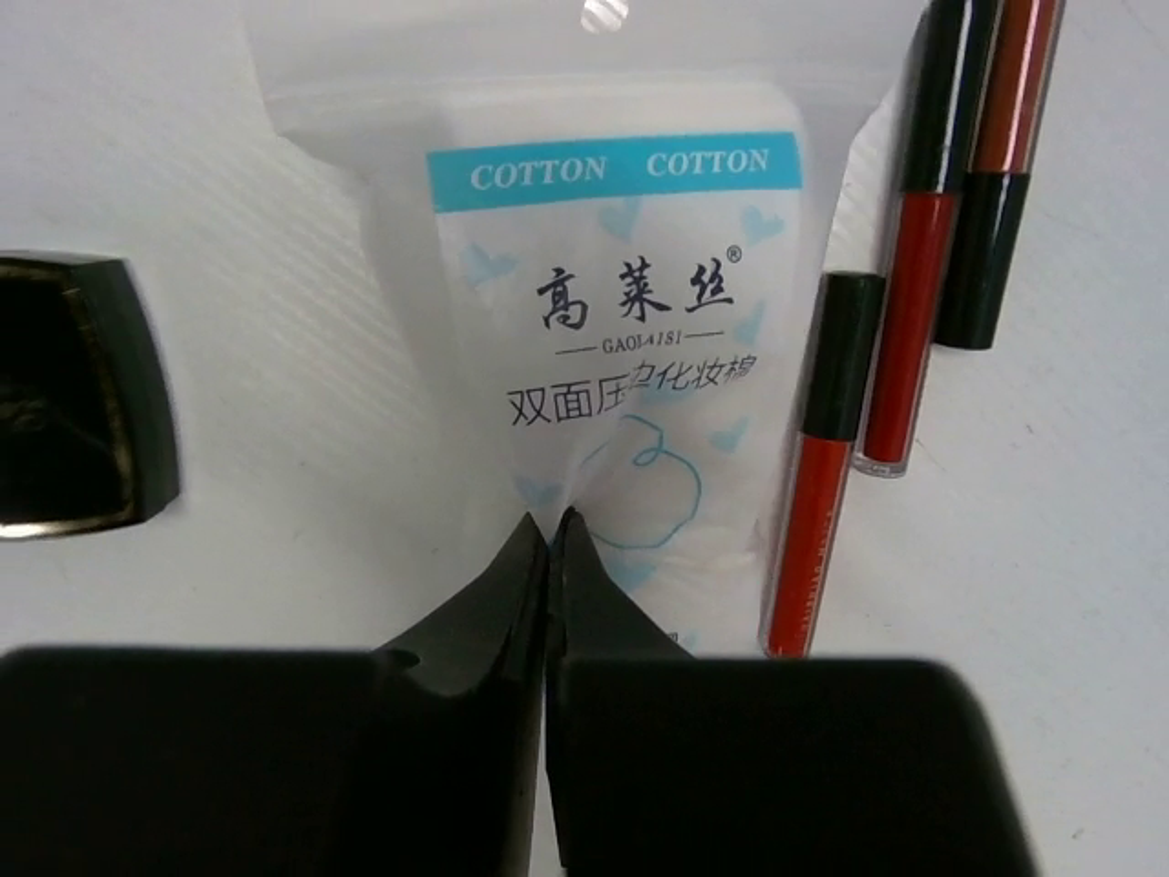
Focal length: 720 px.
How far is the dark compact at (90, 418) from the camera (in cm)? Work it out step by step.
Real span ≈ 6.4 cm
Edge pixels: (90, 258), (90, 532)
Apparent span = 532 − 258 = 274 px
Distance from the camera = focal length × real span ÷ apparent span = 720 × 6.4 ÷ 274 = 16.8 cm
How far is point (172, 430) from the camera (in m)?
0.179
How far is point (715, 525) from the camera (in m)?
0.181
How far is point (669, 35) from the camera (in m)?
0.152
